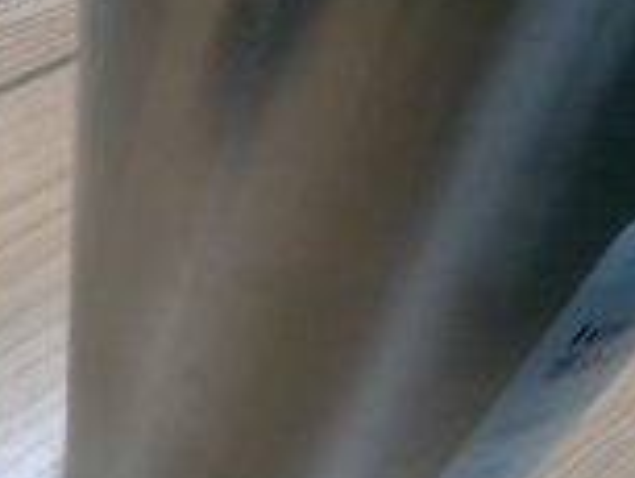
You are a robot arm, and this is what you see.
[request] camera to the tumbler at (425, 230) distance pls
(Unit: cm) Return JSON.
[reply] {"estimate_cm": 8.9}
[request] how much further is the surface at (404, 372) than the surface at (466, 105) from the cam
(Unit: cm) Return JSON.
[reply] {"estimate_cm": 2.5}
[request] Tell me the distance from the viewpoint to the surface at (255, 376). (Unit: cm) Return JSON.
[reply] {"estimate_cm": 11.1}
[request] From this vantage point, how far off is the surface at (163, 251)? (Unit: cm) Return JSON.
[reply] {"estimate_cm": 10.6}
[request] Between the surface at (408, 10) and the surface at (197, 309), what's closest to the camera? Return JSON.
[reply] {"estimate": "surface at (408, 10)"}
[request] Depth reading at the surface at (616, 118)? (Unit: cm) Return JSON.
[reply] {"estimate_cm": 7.9}
